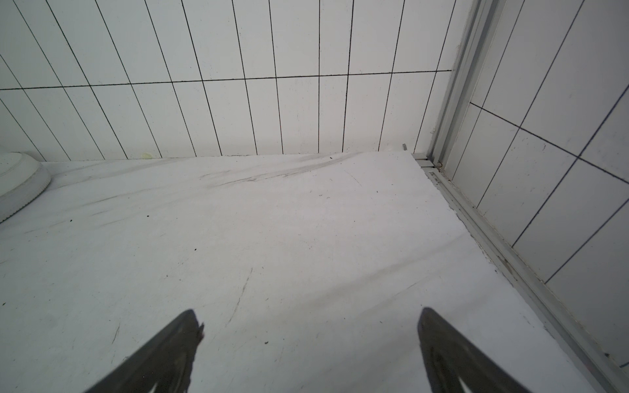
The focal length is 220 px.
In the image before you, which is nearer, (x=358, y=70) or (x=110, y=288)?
(x=110, y=288)

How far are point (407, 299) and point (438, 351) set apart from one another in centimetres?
16.1

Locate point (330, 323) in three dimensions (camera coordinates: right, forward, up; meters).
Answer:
(0.023, 0.206, -0.111)

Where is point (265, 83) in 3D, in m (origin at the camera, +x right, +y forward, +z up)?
(-0.075, 0.402, 0.192)

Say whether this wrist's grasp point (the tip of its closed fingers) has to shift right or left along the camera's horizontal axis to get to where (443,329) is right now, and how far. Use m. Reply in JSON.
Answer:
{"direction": "right", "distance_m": 0.049}

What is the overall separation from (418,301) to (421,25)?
1.275 ft

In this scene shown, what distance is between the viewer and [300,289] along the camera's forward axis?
23.3 cm

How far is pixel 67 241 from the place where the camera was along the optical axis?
28.7 centimetres

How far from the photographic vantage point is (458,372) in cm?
6.9

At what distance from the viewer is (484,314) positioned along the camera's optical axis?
0.212 metres

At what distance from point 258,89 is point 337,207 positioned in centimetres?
25.2

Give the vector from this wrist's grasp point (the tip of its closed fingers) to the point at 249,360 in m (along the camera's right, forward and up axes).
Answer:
(-0.048, 0.088, -0.077)

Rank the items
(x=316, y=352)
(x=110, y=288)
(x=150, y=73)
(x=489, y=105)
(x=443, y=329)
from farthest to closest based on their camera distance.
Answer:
(x=150, y=73), (x=489, y=105), (x=110, y=288), (x=316, y=352), (x=443, y=329)

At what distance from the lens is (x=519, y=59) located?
294mm

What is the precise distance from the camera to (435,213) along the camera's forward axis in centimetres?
32.8

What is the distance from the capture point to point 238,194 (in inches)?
14.39

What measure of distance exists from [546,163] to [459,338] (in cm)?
30.2

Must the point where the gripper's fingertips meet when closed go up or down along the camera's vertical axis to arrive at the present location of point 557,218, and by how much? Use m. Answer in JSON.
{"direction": "up", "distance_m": 0.027}

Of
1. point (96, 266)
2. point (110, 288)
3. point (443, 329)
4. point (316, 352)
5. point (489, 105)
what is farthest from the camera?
point (489, 105)

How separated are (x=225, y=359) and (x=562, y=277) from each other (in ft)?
1.153

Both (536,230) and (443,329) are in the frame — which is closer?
(443,329)

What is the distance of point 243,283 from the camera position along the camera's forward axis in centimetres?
23.9

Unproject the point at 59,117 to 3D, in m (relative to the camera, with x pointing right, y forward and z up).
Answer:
(-0.488, 0.433, 0.146)

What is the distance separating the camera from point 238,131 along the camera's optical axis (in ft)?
1.476

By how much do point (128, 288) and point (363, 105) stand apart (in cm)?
43.5

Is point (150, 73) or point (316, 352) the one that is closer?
point (316, 352)

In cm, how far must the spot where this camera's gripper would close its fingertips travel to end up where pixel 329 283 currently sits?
15.0
